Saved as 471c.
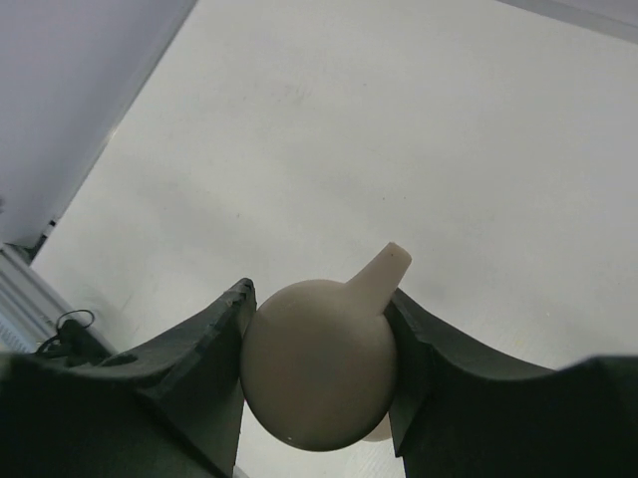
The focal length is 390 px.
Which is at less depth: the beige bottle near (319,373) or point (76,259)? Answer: The beige bottle near (319,373).
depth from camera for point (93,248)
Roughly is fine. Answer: Approx. 63 cm.
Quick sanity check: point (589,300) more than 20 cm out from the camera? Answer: Yes.
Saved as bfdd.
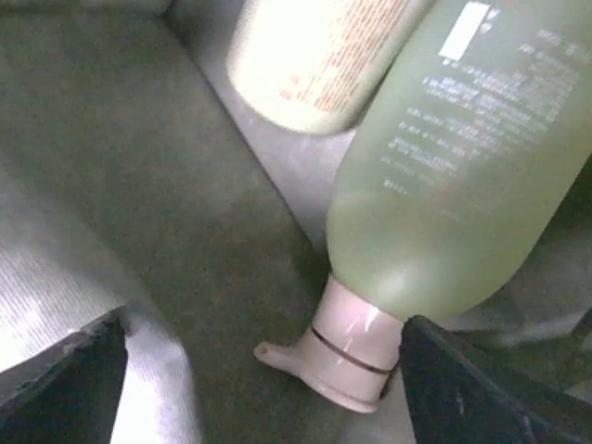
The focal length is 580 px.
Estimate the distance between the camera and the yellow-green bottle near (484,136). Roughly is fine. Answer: Approx. 22 cm.
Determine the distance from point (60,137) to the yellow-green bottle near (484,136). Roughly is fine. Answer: Approx. 16 cm.
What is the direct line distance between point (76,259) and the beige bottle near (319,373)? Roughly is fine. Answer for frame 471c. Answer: Approx. 67 cm.
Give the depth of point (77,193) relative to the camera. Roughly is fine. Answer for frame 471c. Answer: Approx. 66 cm.
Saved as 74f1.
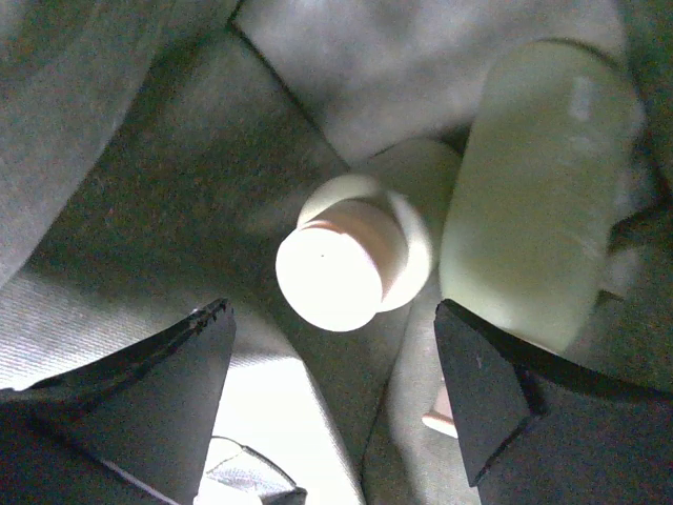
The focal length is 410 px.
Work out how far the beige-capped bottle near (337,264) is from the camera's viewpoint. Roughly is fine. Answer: Approx. 16 cm.
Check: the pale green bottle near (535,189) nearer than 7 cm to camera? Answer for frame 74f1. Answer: No.
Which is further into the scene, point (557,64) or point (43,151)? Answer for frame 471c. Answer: Point (43,151).
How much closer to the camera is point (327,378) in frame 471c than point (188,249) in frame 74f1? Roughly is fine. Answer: 10 cm.
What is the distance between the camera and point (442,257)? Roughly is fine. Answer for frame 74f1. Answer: Approx. 18 cm.
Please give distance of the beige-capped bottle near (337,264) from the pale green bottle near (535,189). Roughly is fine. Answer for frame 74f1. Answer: Approx. 9 cm.
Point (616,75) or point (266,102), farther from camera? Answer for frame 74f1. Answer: Point (266,102).
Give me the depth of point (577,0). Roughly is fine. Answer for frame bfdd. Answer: Approx. 22 cm.
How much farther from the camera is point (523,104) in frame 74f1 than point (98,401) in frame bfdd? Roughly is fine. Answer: 6 cm.
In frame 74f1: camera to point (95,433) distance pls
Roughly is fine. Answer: Approx. 6 cm.
